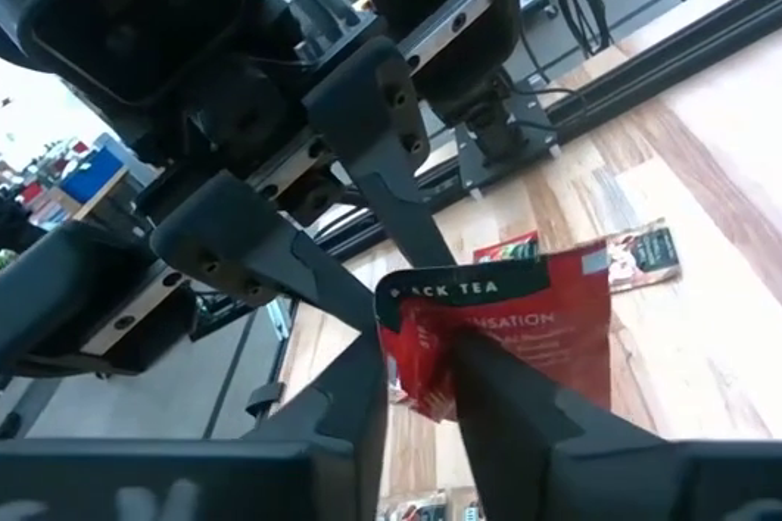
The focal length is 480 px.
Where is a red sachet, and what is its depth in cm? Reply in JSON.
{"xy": [535, 302], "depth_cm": 8.9}
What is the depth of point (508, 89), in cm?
59.6
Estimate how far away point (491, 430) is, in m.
0.08
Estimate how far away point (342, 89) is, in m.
0.12
